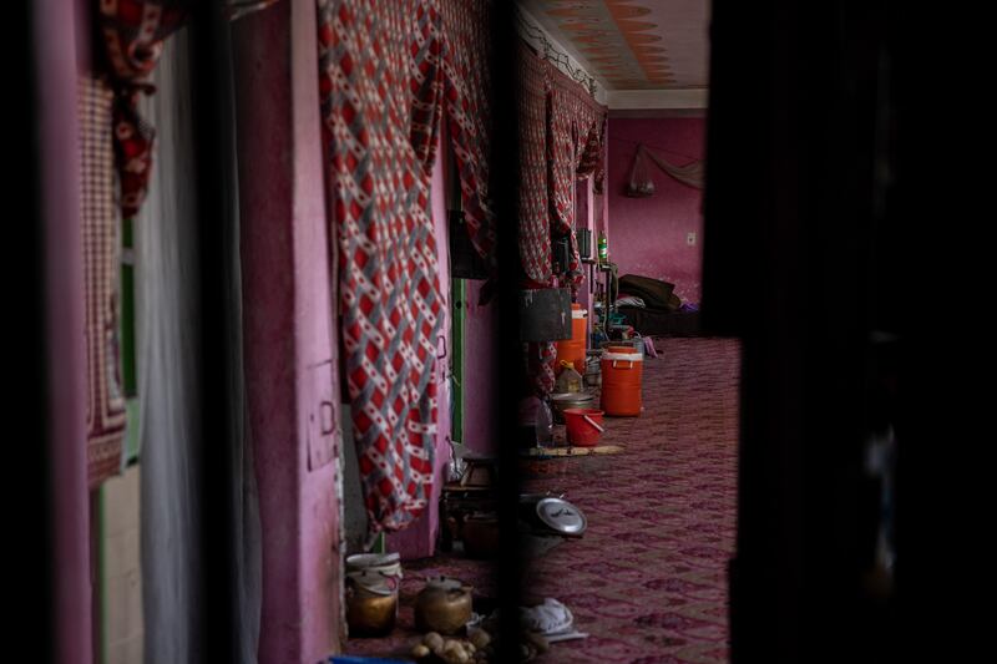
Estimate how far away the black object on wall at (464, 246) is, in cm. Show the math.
Endpoints: (459, 210), (464, 279)
Actual size ≈ 34.4 cm
Size in the image = √((464 - 459)² + (279 - 210)²) = 69 px
Focal length ≈ 1110 px
Depth = focal length · actual size / size in the image = 1110 · 34.4 / 69 = 553.4 cm
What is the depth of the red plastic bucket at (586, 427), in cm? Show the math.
Endpoints: (565, 428), (604, 428)
Actual size ≈ 23.9 cm
Size in the image = 604 - 565 = 39 px
Depth = focal length · actual size / size in the image = 1110 · 23.9 / 39 = 680.2 cm
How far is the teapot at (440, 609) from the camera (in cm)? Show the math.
Endpoints: (414, 606), (472, 606)
Actual size ≈ 19.9 cm
Size in the image = 472 - 414 = 58 px
Depth = focal length · actual size / size in the image = 1110 · 19.9 / 58 = 380.8 cm
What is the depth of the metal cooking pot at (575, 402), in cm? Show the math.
Endpoints: (549, 405), (595, 403)
Actual size ≈ 30.8 cm
Size in the image = √((595 - 549)² + (405 - 403)²) = 46 px
Depth = focal length · actual size / size in the image = 1110 · 30.8 / 46 = 743.2 cm
